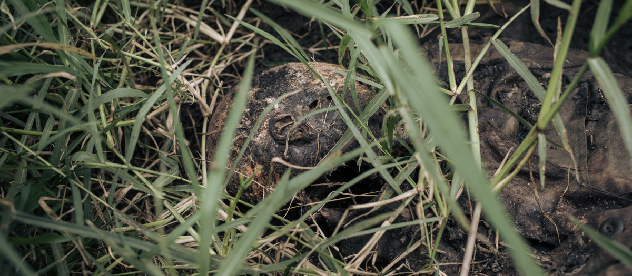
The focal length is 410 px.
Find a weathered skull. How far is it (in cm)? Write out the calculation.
Pixel: (285, 123)
Edge pixels: (228, 163), (359, 82)
Apparent span = √((359 − 228)² + (163 − 82)²) = 154 px
True span ≈ 16.2 cm
Distance = focal length × true span / apparent span = 410 × 16.2 / 154 = 43.1 cm
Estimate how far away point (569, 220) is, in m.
0.383
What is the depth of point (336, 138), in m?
0.415
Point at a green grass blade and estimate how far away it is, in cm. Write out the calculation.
Pixel: (147, 109)
Edge pixels: (126, 158), (189, 60)
Apparent span = √((189 − 126)² + (158 − 60)²) = 117 px
True span ≈ 10.7 cm
Distance = focal length × true span / apparent span = 410 × 10.7 / 117 = 37.5 cm
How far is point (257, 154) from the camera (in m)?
0.431
